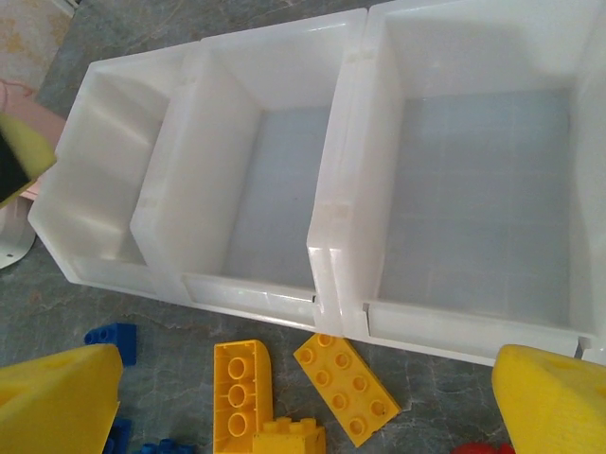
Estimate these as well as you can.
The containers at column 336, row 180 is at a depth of 18.0 cm.
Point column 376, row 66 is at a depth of 19.3 cm.
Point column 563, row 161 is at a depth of 21.4 cm.
